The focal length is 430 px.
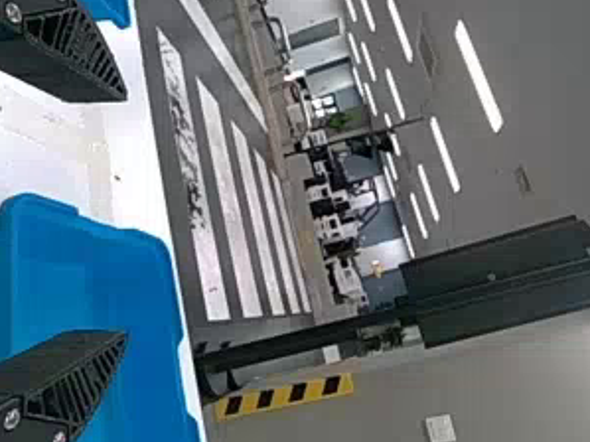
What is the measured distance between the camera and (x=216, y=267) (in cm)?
304.2

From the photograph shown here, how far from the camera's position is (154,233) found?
2.157 ft

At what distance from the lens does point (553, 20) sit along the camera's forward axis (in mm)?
3046

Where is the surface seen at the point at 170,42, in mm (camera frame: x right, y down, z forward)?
(-1014, -1456, 3420)

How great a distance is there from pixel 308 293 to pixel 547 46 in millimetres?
4779

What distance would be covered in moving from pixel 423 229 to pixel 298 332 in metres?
6.764

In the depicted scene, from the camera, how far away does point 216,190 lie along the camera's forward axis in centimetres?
351.4

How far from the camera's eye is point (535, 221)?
4.207 m

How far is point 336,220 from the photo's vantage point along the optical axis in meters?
8.164

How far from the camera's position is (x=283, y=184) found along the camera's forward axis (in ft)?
23.646

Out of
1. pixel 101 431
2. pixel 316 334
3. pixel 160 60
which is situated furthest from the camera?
pixel 160 60

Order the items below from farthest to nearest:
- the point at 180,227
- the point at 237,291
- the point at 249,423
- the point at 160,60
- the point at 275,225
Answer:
the point at 275,225 → the point at 237,291 → the point at 160,60 → the point at 180,227 → the point at 249,423

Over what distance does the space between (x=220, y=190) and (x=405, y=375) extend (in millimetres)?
2126

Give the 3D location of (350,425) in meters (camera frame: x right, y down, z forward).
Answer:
(0.286, 1.067, 2.258)

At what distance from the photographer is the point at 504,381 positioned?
216.4 cm

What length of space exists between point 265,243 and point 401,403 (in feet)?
8.829

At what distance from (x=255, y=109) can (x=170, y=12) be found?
9.739 ft

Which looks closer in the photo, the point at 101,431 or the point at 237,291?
the point at 101,431

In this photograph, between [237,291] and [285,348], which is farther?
[237,291]

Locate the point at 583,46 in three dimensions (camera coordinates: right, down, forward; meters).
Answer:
(1.867, -1.135, 2.799)

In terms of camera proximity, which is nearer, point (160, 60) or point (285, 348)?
point (285, 348)

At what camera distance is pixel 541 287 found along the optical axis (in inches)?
62.71

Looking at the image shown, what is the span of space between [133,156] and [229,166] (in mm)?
3531
